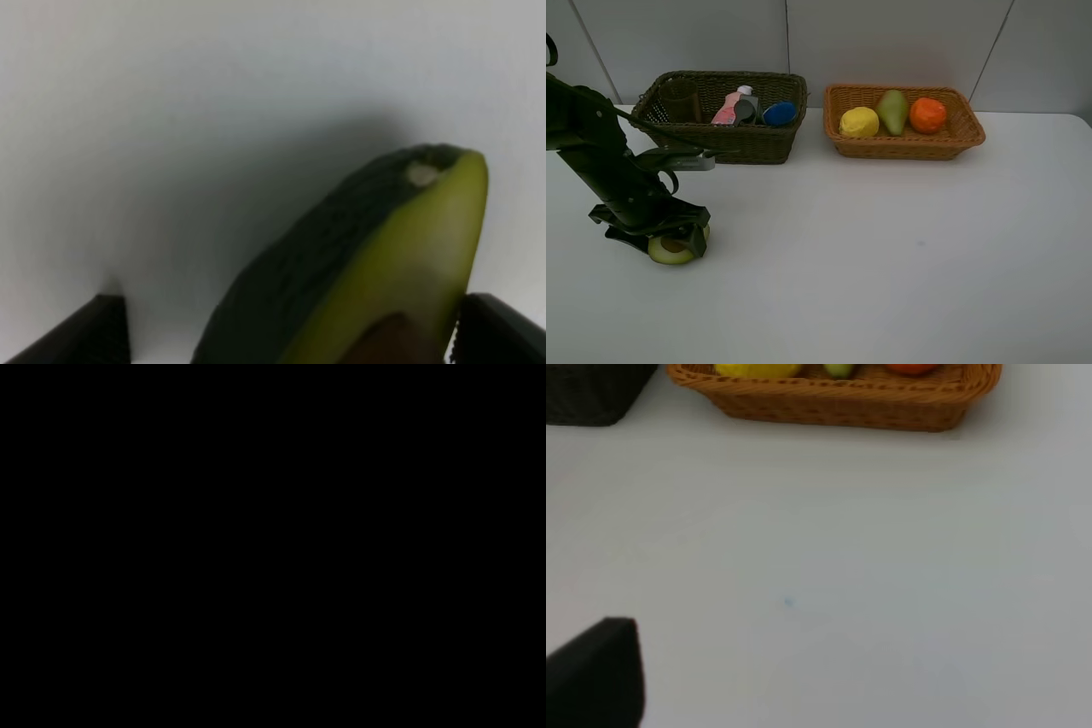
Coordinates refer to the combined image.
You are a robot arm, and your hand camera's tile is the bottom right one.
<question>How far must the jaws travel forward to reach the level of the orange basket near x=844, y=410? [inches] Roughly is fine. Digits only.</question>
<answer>17</answer>
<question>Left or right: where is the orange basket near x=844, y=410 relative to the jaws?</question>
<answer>left</answer>
